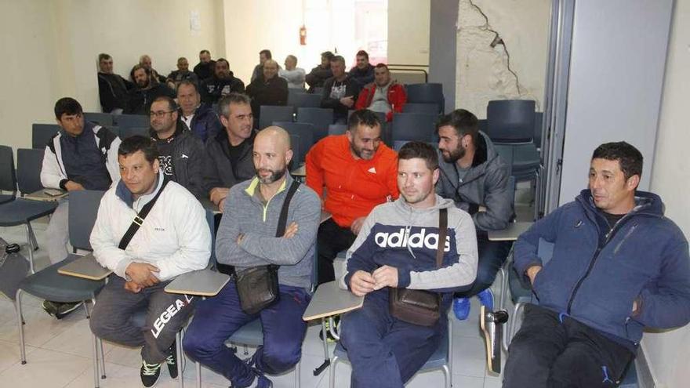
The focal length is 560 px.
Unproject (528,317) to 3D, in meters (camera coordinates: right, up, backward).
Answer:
(0.77, -0.52, -2.33)

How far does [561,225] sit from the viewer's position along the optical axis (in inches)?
96.7

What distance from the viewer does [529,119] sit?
542 centimetres

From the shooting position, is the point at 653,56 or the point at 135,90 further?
the point at 135,90

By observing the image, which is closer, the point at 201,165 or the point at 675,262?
the point at 675,262

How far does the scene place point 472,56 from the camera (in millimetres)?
5699

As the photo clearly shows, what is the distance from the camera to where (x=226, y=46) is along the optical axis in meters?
11.7

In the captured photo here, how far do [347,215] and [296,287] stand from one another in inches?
33.3

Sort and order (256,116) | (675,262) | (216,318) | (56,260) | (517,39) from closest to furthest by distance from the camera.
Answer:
(675,262), (216,318), (56,260), (517,39), (256,116)

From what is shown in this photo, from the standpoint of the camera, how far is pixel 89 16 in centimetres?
804

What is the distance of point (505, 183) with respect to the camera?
315cm

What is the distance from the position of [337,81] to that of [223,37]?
5.09m

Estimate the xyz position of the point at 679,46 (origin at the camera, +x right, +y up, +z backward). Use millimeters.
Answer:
(1587, 699, -2656)

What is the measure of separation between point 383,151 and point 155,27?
7636 millimetres

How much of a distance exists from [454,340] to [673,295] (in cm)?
135

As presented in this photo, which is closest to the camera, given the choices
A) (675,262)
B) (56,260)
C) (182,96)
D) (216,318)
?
(675,262)

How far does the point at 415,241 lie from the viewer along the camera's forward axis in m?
2.45

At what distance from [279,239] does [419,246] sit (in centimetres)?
64

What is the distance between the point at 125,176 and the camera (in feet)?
8.99

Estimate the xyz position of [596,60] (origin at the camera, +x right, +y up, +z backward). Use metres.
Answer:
(1.36, 0.72, -3.04)

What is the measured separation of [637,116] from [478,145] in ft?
2.74

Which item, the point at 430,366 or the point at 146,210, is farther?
the point at 146,210

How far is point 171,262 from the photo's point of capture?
270 cm
